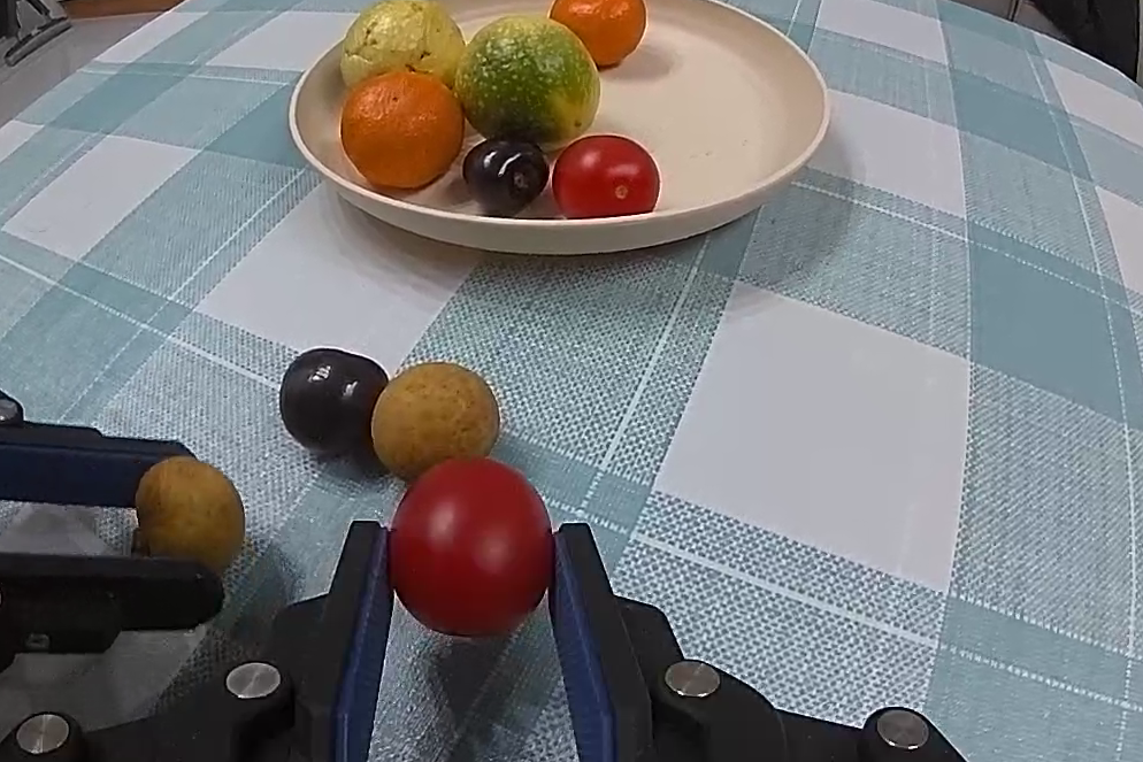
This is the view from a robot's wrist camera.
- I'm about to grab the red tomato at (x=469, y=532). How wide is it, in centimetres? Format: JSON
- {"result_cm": 3}
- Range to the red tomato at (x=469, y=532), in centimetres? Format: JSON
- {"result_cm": 11}
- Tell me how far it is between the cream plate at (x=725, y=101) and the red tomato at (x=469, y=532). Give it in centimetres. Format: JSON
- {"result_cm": 22}
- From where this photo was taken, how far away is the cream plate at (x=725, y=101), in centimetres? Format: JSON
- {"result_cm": 25}
